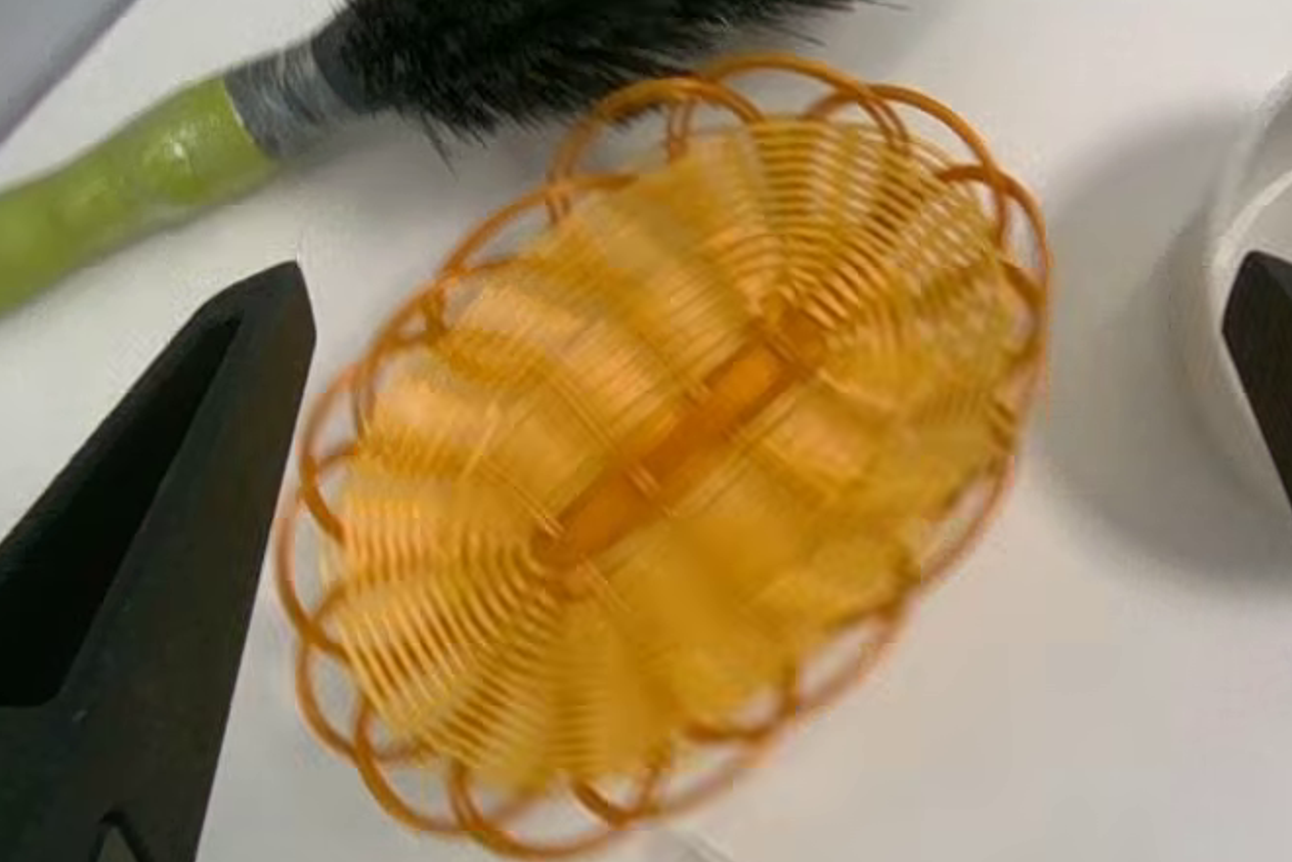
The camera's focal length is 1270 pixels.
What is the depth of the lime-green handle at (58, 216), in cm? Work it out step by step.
Actual span ≈ 2.4 cm
Edge pixels: (39, 178), (82, 264)
Apparent span = √((82 − 39)² + (264 − 178)²) = 96 px
Distance from the camera = focal length × actual span ÷ apparent span = 1270 × 2.4 ÷ 96 = 31.8 cm
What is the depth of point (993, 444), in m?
0.266
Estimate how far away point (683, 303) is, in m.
0.295
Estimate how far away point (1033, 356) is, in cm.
26.1
